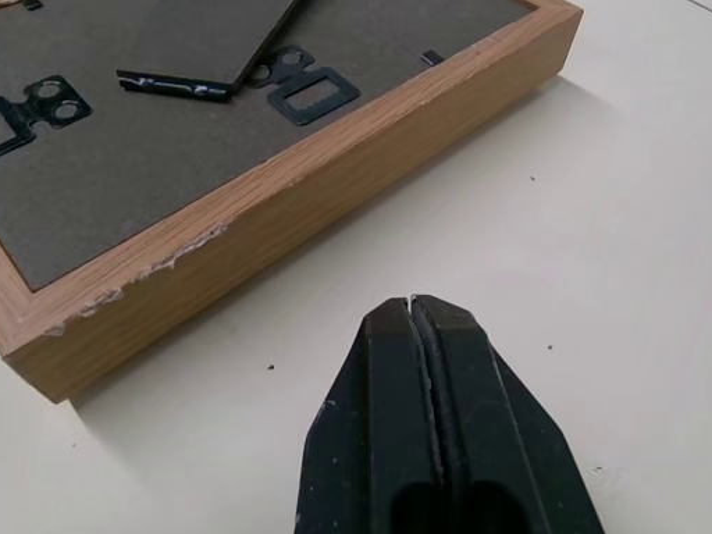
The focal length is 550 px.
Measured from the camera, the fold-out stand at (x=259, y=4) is 158 millimeters away.
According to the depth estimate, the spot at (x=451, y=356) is 72 millimeters from the camera.
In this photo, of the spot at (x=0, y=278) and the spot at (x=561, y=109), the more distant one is the spot at (x=561, y=109).
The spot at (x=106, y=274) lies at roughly 105 millimeters from the camera.
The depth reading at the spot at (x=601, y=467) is 108 millimeters.
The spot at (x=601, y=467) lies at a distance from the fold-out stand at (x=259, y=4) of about 148 millimeters.
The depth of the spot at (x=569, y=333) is 127 millimeters.
